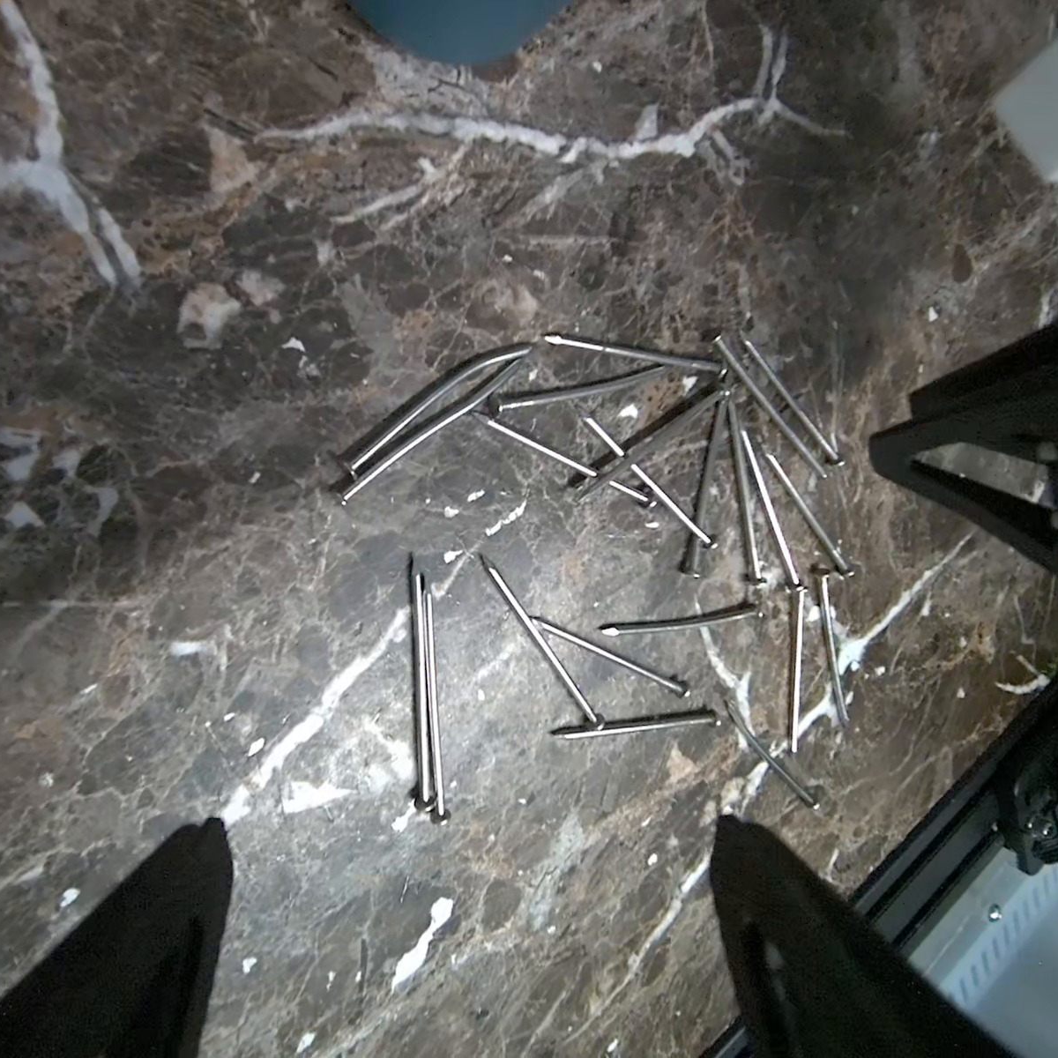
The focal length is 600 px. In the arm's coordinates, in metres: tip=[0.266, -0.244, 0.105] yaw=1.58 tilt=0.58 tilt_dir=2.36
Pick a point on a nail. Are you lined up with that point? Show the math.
Nail: at (674, 685)
Going straight down, the gripper lands at: (347, 674)
Gap right in the picture ≈ 0.123 m
Gap up in the picture ≈ -0.021 m
Picture right, in the arm's axes = (cos(yaw), sin(yaw)) = (cos(1.58), sin(1.58)) = (-0.009, 1.000)
Picture up, in the arm's axes = (-sin(yaw), cos(yaw)) = (-1.000, -0.009)
Move = gap right × picture right + gap up × picture up = 0.123 × (-0.009, 1.000) + (-0.021) × (-1.000, -0.009) = (0.020, 0.123) m
Target = tip + move = (0.266, -0.244) + (0.020, 0.123) = (0.286, -0.121) m
Distance to move = √(0.020² + 0.123²) = 0.125 m
Lined up (within 0.02 m)? 0.125 ≥ 0.02, so no
